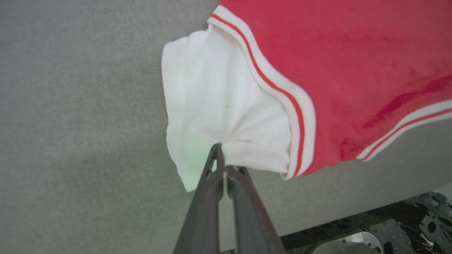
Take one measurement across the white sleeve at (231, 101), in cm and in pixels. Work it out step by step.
True span ≈ 9.8 cm
Endpoints: (167, 114), (268, 94)
Span in pixels = √((268 - 167)² + (114 - 94)²) = 103 px
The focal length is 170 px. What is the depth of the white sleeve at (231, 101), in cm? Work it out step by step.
Depth = focal length × true span / span in pixels = 170 × 9.8 / 103 = 16.2 cm
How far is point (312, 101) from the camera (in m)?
0.171
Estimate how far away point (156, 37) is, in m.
0.177
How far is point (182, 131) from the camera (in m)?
0.160
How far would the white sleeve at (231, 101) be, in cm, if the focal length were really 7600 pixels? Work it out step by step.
Depth = focal length × true span / span in pixels = 7600 × 9.8 / 103 = 723.1 cm
